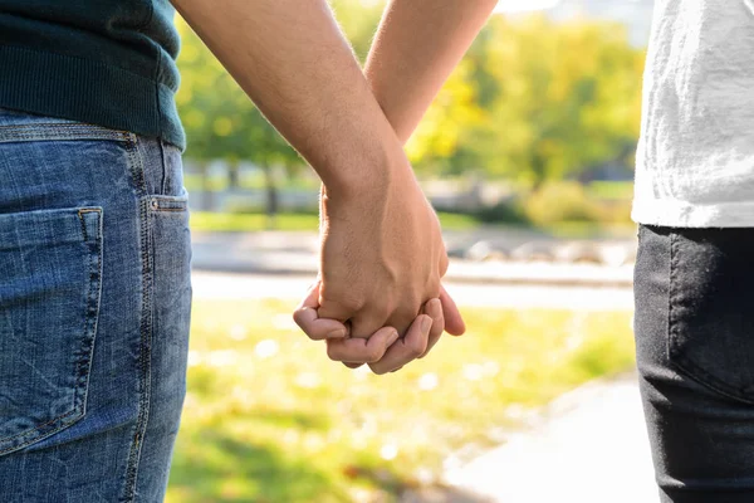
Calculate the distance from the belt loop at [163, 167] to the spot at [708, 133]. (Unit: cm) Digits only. 44.9
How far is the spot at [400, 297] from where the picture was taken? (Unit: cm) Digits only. 117.3
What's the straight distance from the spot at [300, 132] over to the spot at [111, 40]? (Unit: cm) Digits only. 17.3
